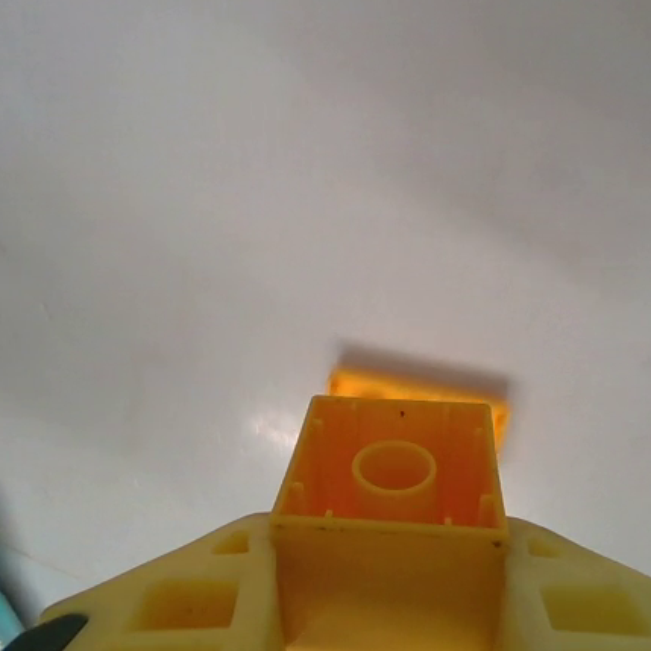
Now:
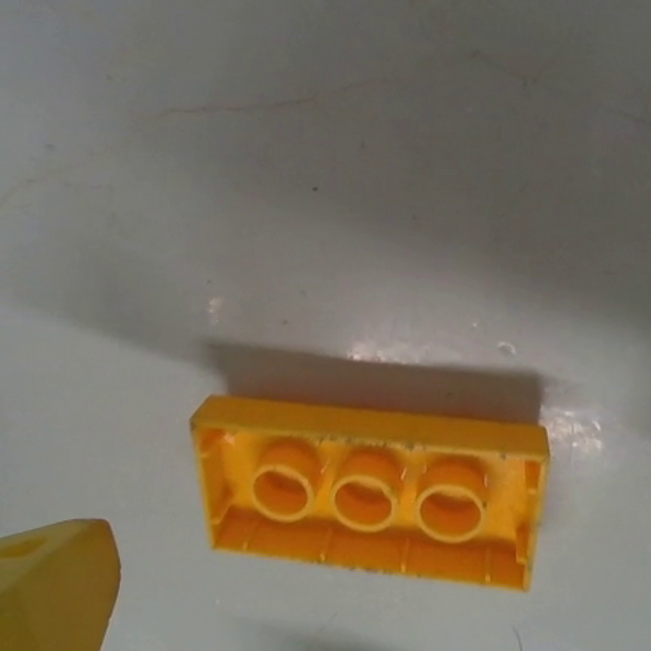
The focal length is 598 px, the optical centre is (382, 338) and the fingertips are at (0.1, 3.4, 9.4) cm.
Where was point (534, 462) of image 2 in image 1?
[501, 415]
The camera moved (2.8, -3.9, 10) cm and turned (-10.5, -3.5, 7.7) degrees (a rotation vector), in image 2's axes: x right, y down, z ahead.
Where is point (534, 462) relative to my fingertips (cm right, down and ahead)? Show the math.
Same point in image 1: (501, 415)
Lens distortion: small
With the camera's turn undone = (501, 415) rotated by (10.5, 3.5, -7.7) degrees = (541, 286)
Disparity in y = 286 − 462 = -176 px
Pixels from centre = 286 − 338 = -52 px
Depth = (focal length × move down − pixels from centre × move ahead) / disparity = (598 × (-3.9) − (-52) × 10) / (-176) = (-2332.2 − (-520)) / (-176) = -1812.2 / (-176) = 10.3 cm
Right of the camera = (x − centre x) × depth / focal length = (534 − 382) × 10.3 / 598 = 2.6 cm
Down from the camera = (y − centre y) × depth / focal length = (462 − 338) × 10.3 / 598 = 2.1 cm
From the fingertips = (right, down, depth) − fingertips = (2.6, 2.1, 10.3) − (0.1, 3.4, 9.4) = (2.5, -1.3, 0.9) cm
Between the fingers? maybe
